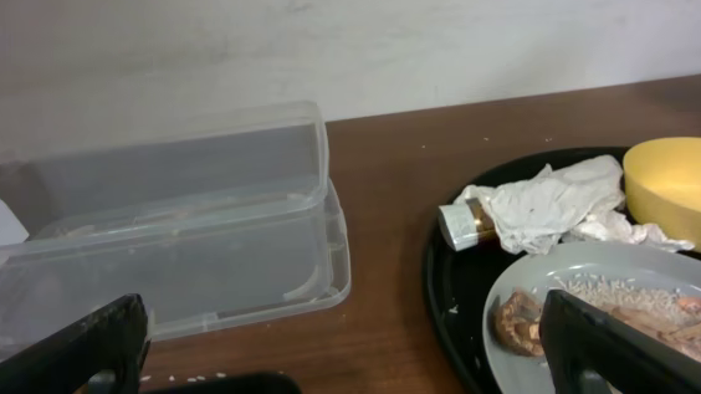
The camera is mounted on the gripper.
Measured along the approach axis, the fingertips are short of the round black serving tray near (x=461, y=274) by 18.4 centimeters.
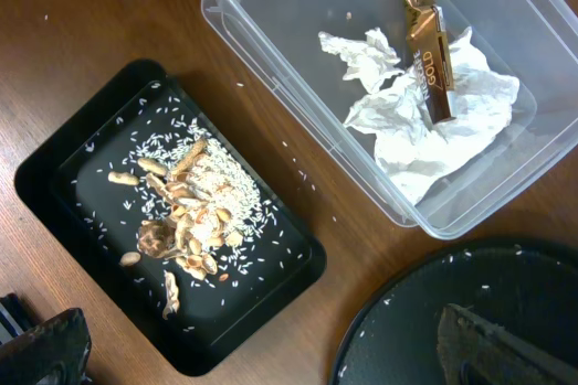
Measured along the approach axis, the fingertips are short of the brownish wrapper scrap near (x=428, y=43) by 29.1 centimeters.
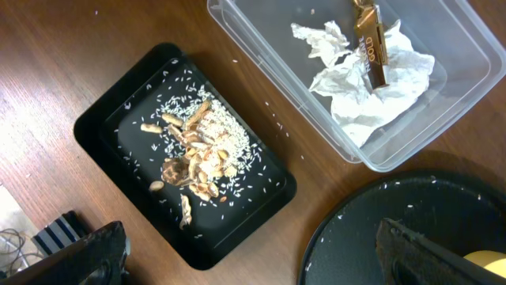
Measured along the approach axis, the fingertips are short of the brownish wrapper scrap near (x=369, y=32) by 29.2 centimeters.
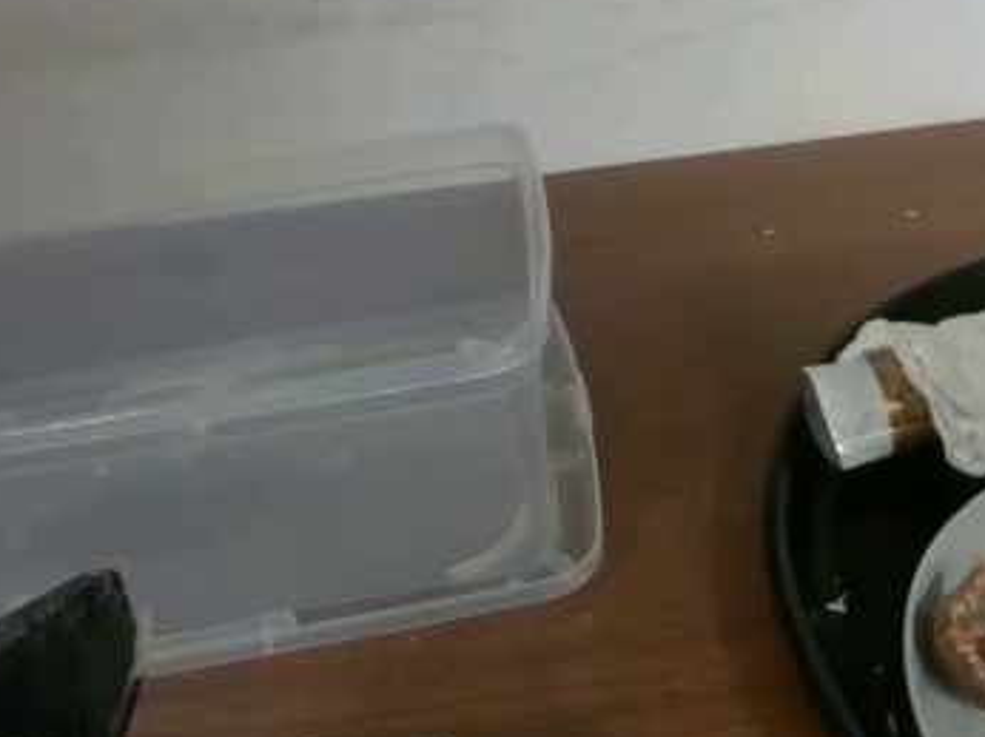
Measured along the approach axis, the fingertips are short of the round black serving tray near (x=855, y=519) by 18.5 centimeters.
